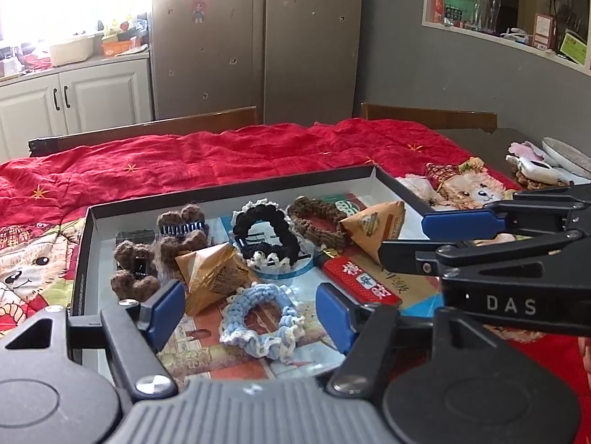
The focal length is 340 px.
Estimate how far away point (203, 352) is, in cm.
21.1
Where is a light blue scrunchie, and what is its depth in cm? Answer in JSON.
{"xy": [276, 346], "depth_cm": 19.7}
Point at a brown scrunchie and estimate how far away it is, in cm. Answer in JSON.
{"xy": [304, 206], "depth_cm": 33.5}
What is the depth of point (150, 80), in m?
1.543
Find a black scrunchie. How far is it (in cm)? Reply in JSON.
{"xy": [263, 213], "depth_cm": 29.9}
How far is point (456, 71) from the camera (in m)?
0.995
